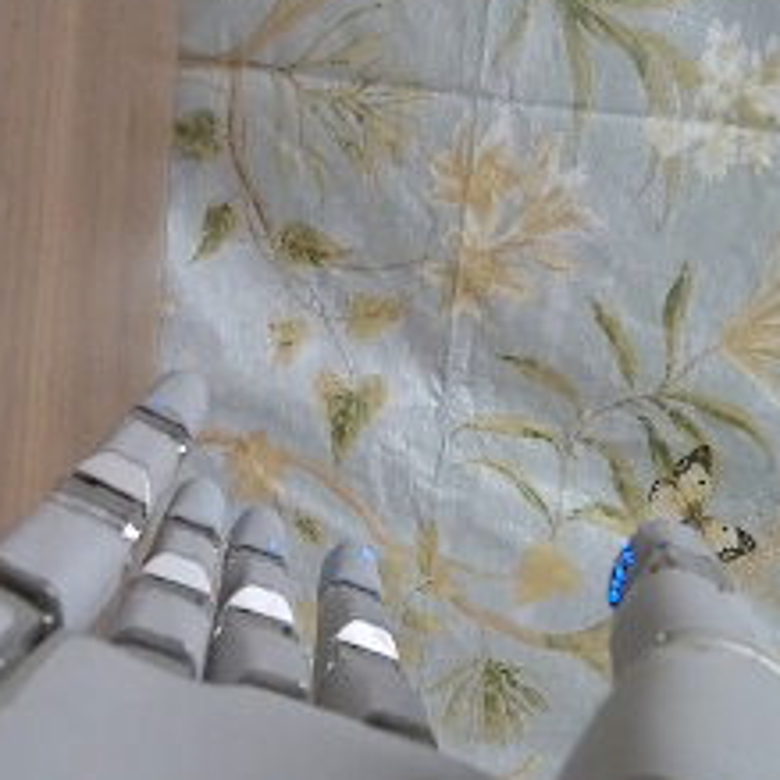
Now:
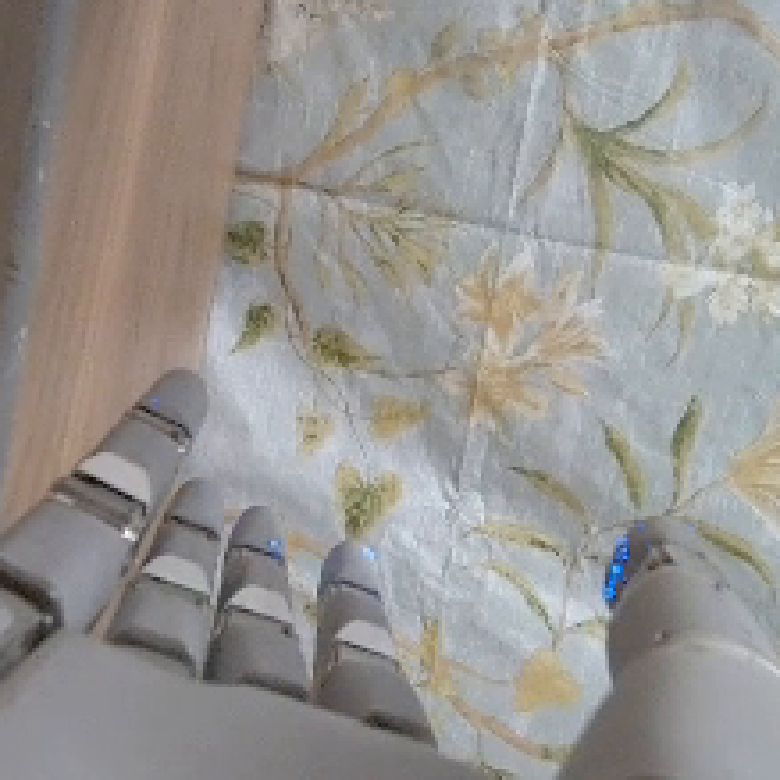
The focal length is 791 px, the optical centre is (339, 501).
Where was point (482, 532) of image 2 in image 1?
[473, 427]
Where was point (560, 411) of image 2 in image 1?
[547, 291]
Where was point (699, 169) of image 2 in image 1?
[682, 10]
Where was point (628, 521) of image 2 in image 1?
[622, 402]
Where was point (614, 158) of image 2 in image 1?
[590, 5]
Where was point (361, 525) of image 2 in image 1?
[348, 433]
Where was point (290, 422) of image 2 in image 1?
[262, 330]
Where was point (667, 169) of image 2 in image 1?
[648, 12]
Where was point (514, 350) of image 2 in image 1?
[496, 230]
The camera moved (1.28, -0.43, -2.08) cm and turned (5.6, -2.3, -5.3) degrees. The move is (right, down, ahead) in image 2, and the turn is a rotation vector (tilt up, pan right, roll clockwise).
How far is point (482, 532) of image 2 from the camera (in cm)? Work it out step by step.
Same point in image 1: (473, 427)
Lens distortion: small
Without the rotation = (473, 427) rotated by (-5.6, 2.3, 5.3) degrees = (508, 518)
Parallax in x = 508 - 482 = 26 px
Pixels from centre = 508 - 339 = 169 px
Depth = (focal length * move right - pixels from centre * move ahead) / parallax = (791 * 1.28 - 169 * (-2.08)) / 26 = (1012.48 - (-351.52)) / 26 = 1364 / 26 = 52.5 cm
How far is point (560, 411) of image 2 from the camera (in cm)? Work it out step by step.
Same point in image 1: (547, 291)
Lens distortion: small, but non-square pixels can throw off triangulation
Depth by eye: about 49.7 cm
